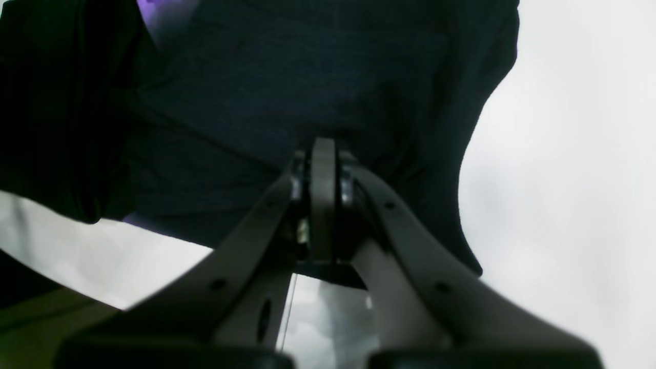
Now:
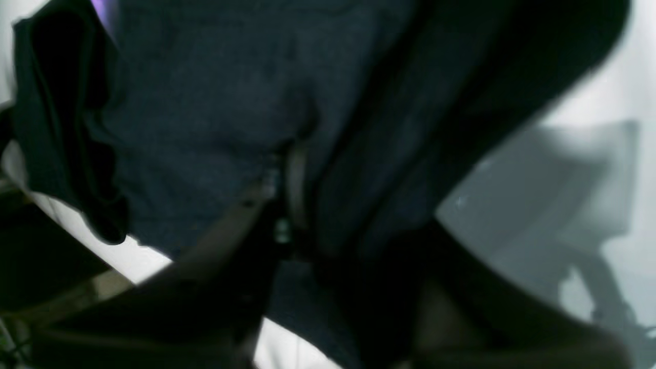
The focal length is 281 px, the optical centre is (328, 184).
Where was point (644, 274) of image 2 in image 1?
[501, 193]
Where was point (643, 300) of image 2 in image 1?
[503, 206]
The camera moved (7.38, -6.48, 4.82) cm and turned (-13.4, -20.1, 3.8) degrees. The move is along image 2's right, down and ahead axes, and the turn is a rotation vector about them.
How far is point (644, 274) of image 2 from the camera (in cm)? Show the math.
In image 1: (501, 193)
Lens distortion: too large to triangulate
Depth ≈ 7.6 cm
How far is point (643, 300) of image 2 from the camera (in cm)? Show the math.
In image 1: (503, 206)
Lens distortion: too large to triangulate
Depth ≈ 7.8 cm
